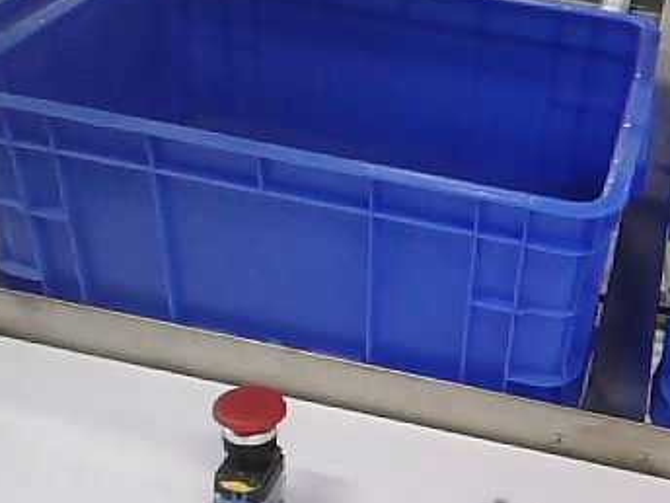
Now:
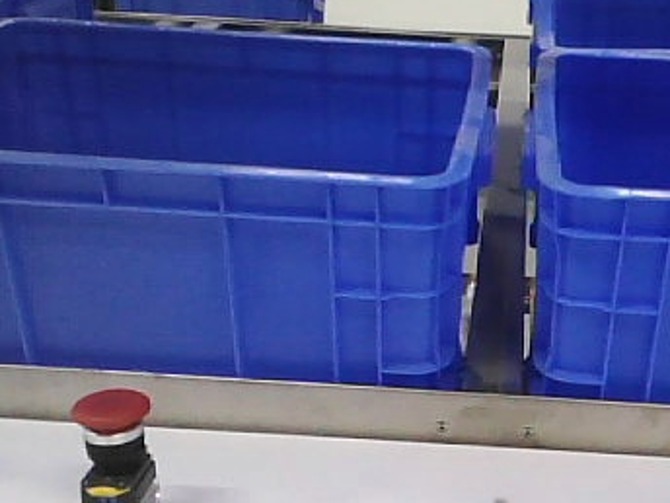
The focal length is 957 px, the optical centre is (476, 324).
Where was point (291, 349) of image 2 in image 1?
[420, 343]
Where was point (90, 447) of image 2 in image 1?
[227, 442]
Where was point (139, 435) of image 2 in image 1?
[272, 437]
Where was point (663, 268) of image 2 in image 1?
out of view
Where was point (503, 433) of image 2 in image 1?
[620, 455]
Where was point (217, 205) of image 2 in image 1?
[366, 203]
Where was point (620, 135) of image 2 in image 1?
out of view
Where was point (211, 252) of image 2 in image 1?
[354, 245]
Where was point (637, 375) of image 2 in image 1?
out of view
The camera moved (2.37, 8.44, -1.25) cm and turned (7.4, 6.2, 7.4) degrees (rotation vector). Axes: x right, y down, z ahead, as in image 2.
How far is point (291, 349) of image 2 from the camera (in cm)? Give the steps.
In image 1: (420, 343)
Lens distortion: small
Corrected for the turn = (420, 343) rotated by (-7.4, -6.2, -7.4) degrees = (325, 483)
Parallax in y = 483 - 349 = 134 px
Pixels from centre = 483 - 324 = 159 px
Depth = (focal length * move down - pixels from centre * move ahead) / parallax = (957 * 8.44 - 159 * (-1.25)) / 134 = (8077.08 - (-198.75)) / 134 = 8275.83 / 134 = 61.8 cm
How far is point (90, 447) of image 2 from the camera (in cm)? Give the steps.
In image 1: (227, 442)
Lens distortion: small
Corrected for the turn = (227, 442) rotated by (-7.4, -6.2, -7.4) degrees = (131, 617)
Parallax in y = 617 - 447 = 170 px
Pixels from centre = 617 - 324 = 293 px
Depth = (focal length * move down - pixels from centre * move ahead) / parallax = (957 * 8.44 - 293 * (-1.25)) / 170 = (8077.08 - (-366.25)) / 170 = 8443.33 / 170 = 49.7 cm
